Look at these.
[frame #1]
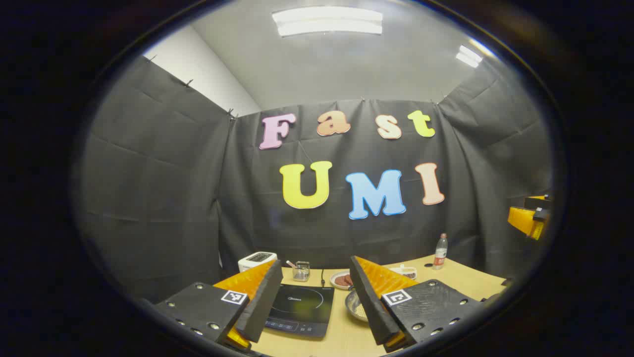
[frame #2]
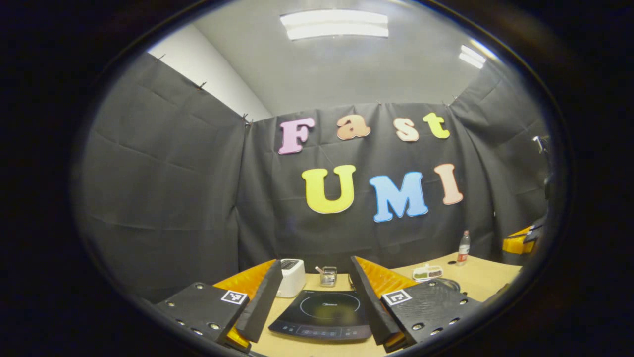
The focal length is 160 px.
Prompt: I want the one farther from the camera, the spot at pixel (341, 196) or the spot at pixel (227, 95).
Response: The spot at pixel (227, 95), it's more distant.

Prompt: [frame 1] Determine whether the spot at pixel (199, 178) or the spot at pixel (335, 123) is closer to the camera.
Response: The spot at pixel (199, 178) is closer to the camera.

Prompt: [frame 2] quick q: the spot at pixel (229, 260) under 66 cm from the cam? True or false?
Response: False

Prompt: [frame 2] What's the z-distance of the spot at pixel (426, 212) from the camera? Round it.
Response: The spot at pixel (426, 212) sits about 84 cm away.

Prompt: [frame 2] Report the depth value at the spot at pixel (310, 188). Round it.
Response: It's roughly 107 cm from the lens.

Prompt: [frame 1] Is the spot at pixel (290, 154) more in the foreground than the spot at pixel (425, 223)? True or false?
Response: False

